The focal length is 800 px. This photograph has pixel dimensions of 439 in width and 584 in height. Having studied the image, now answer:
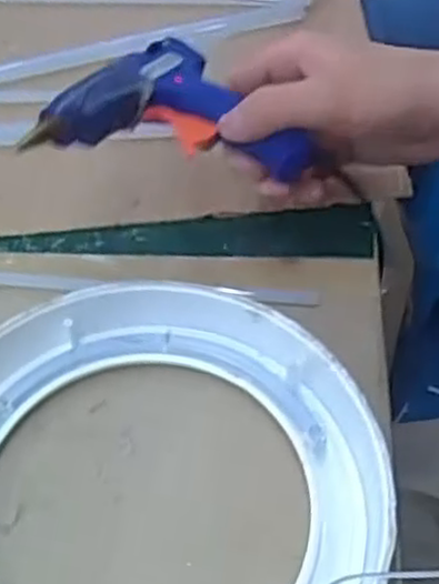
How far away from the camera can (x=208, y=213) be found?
0.472 meters

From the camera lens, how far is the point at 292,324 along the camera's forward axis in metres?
0.388

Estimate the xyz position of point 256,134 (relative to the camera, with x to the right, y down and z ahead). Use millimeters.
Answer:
(18, -77, 407)

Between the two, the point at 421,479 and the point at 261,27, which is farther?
the point at 261,27

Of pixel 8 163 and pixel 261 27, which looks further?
pixel 261 27

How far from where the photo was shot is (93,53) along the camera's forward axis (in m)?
0.553

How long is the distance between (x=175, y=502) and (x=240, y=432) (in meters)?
0.047

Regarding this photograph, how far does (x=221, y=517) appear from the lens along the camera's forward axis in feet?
1.215

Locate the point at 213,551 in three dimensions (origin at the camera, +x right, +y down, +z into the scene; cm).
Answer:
(-0.2, 11.9, 36.2)

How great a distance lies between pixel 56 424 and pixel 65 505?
4.1cm

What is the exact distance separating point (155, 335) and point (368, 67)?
0.166m

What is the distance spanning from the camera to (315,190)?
43.9 cm

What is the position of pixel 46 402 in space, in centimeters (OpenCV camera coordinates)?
(-8.7, 5.5, 39.5)

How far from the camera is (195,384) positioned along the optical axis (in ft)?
1.325

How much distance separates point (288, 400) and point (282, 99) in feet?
0.476

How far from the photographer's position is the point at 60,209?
1.529 feet

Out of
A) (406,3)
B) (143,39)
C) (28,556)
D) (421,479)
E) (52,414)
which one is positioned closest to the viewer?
(28,556)

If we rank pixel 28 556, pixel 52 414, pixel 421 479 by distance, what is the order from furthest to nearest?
pixel 421 479 → pixel 52 414 → pixel 28 556

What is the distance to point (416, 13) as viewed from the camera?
3.277 ft

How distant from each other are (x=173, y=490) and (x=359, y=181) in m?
0.206

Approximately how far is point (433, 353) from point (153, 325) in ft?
3.189

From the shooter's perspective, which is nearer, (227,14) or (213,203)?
(213,203)

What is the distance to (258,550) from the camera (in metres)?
0.360
